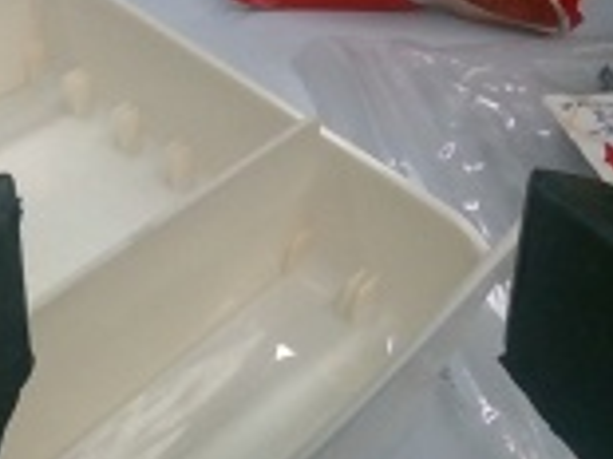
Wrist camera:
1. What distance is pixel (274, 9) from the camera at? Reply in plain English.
The distance between the lens and pixel (274, 9) is 0.369 meters.
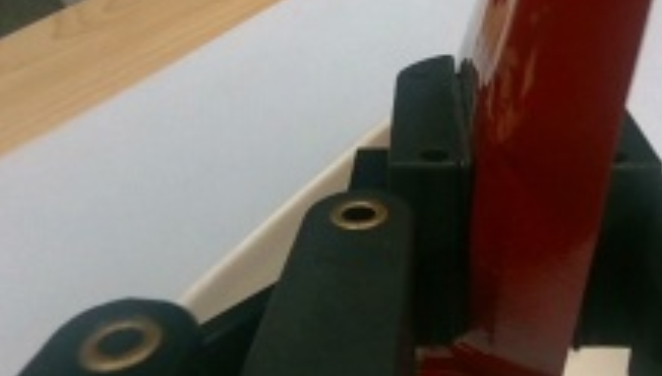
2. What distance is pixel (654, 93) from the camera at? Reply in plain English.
The distance between the lens and pixel (654, 93) is 0.285 meters.
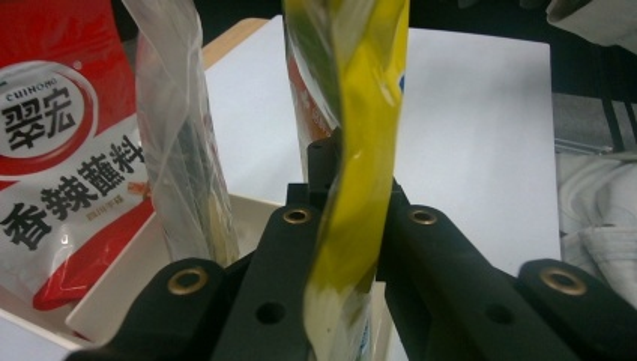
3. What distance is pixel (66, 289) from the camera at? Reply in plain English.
The distance between the lens and pixel (66, 289) is 0.205 meters.
